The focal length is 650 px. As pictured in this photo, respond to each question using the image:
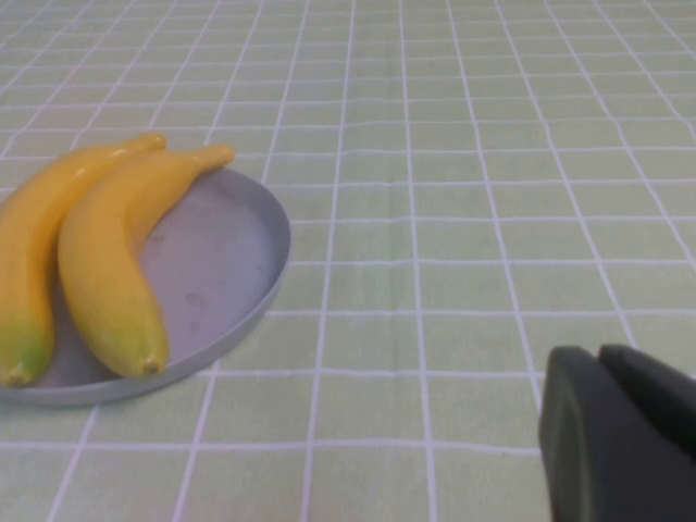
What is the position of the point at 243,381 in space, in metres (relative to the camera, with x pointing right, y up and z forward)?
(-0.045, -0.053, 0.306)

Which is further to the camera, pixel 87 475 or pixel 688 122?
pixel 688 122

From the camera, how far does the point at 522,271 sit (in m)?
0.36

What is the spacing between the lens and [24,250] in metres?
0.32

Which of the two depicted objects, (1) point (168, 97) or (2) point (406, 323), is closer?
(2) point (406, 323)

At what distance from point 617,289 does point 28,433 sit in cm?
29.7

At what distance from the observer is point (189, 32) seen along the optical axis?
69.6 centimetres

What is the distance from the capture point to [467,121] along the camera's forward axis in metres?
0.51

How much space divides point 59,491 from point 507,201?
300 millimetres

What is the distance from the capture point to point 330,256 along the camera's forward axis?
380 mm

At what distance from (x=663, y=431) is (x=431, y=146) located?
410 millimetres

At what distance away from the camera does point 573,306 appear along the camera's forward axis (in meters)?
0.34

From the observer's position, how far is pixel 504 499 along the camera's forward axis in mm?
258

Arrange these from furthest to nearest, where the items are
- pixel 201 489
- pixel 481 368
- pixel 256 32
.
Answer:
pixel 256 32 > pixel 481 368 > pixel 201 489

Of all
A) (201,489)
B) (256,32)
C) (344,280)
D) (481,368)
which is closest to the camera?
(201,489)

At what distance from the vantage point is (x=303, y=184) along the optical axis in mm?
445

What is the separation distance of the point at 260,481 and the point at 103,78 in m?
0.47

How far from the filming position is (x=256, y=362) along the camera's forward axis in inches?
12.42

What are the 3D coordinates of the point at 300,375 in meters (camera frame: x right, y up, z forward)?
(-0.018, -0.051, 0.308)

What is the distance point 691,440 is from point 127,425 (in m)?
0.25

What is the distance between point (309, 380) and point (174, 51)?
0.46 meters

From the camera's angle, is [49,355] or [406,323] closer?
[49,355]

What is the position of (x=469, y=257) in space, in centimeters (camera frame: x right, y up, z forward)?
(7.5, 0.6, 37.6)
